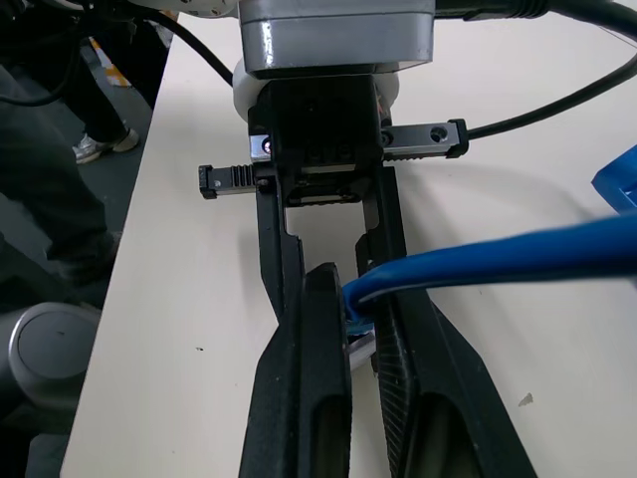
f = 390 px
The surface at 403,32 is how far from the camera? 0.078 metres
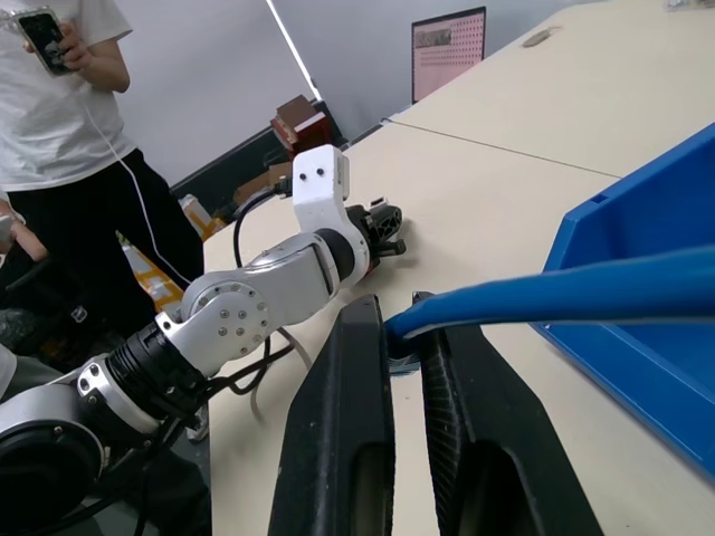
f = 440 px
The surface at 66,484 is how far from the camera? 0.247 metres
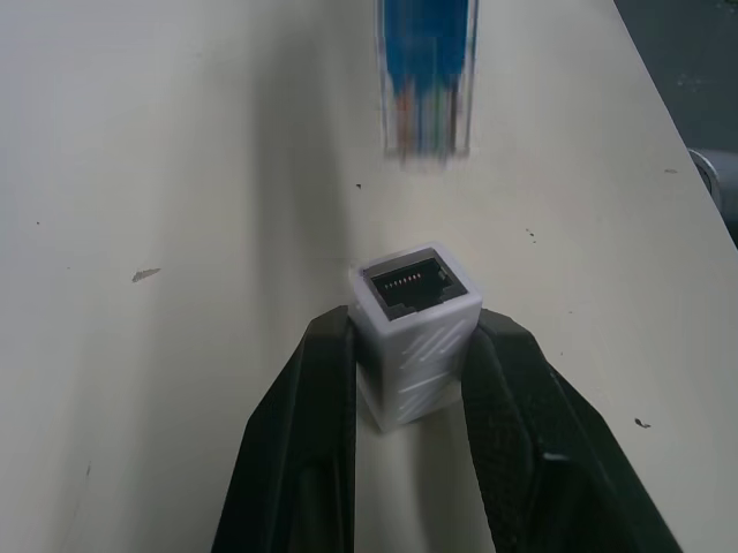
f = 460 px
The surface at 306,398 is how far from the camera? 0.067 metres
